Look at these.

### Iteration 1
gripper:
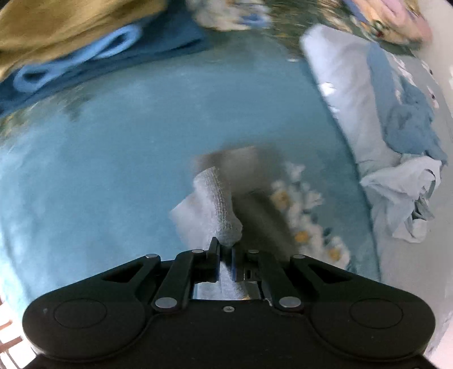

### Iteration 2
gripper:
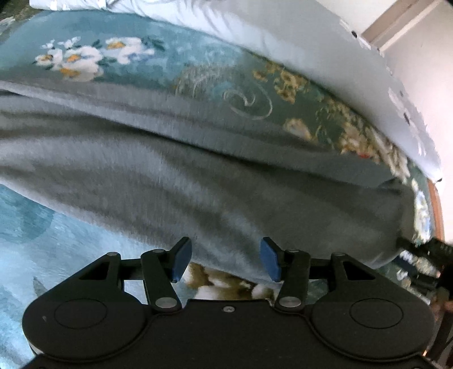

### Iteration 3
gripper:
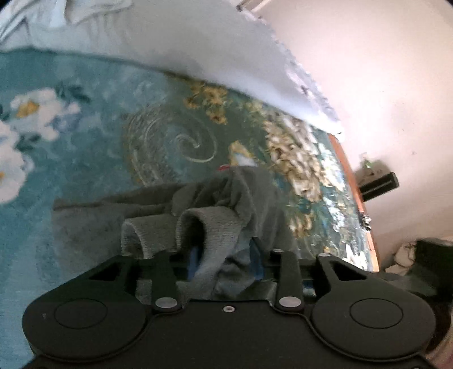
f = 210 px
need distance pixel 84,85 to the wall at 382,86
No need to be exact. 219 centimeters
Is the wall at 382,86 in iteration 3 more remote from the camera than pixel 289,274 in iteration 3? Yep
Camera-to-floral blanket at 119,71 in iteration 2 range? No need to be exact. 23 centimeters
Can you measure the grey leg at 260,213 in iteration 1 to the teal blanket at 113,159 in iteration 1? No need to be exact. 20 centimeters
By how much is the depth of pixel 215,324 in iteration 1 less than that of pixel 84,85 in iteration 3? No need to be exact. 15 centimeters
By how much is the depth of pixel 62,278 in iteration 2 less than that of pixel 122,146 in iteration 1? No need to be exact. 10 centimeters
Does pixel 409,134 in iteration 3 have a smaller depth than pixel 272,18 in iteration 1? Nope
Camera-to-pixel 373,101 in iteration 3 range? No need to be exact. 152 centimeters
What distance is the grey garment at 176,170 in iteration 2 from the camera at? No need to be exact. 19 centimeters
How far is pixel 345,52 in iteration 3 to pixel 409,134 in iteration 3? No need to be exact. 103 centimeters
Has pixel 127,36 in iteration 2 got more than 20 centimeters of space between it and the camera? Yep
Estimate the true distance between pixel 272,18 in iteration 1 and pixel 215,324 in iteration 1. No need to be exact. 51 centimeters
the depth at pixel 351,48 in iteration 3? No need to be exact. 154 centimeters
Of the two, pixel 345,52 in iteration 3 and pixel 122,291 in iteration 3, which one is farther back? Pixel 345,52 in iteration 3
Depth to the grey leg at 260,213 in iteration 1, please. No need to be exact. 28 centimeters
